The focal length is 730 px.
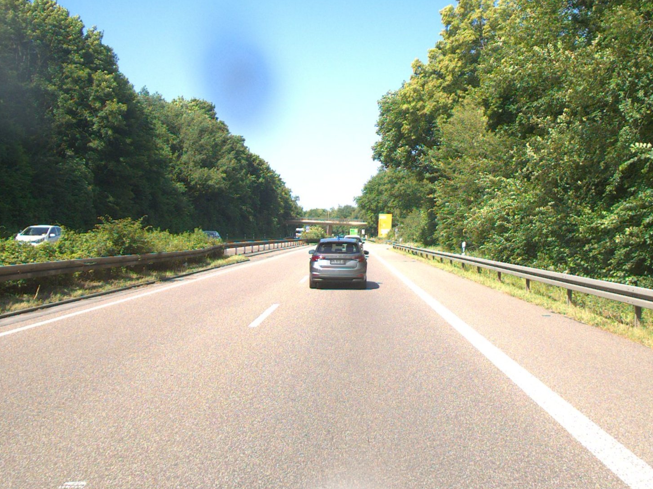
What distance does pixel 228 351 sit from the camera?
9720mm

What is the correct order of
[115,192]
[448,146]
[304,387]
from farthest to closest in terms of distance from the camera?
[115,192]
[448,146]
[304,387]

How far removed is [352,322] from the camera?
13.0 metres

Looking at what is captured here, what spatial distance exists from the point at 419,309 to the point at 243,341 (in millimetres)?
5627

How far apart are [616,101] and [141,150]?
61.0 m

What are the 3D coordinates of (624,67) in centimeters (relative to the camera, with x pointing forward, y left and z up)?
(1532, -644, 365)

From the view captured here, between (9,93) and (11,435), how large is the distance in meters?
56.8

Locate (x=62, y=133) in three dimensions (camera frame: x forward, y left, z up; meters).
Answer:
(65.83, 23.29, 9.34)

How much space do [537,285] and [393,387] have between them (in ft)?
45.9

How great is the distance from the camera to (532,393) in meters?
7.15

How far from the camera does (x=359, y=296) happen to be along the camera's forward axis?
18.6 metres

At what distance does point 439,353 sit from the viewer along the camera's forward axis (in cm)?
946

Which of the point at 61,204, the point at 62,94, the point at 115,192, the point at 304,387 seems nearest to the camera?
the point at 304,387

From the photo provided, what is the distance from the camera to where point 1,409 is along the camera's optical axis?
6.74 m

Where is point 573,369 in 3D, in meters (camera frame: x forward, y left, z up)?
(8.40, -2.90, -1.40)

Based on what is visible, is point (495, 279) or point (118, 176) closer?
point (495, 279)

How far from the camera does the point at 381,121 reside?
181 feet

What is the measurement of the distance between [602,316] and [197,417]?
9176mm

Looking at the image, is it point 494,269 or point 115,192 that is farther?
point 115,192

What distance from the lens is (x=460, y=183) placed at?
35.7 metres

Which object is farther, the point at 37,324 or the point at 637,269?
the point at 637,269

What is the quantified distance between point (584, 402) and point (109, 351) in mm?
6089

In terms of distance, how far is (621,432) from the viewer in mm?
5702
